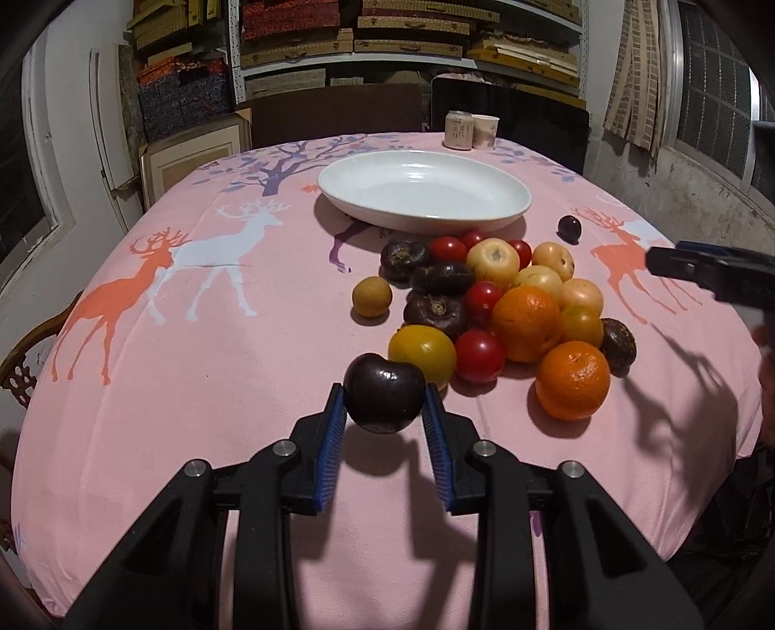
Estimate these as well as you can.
To grasp the small yellow fruit at (x=372, y=294), what opening width is needed? Roughly is fine.
=> 3 centimeters
I'd like to know which is nearer the camera: the small yellow fruit at (x=372, y=294) or the white oval plate.
=> the small yellow fruit
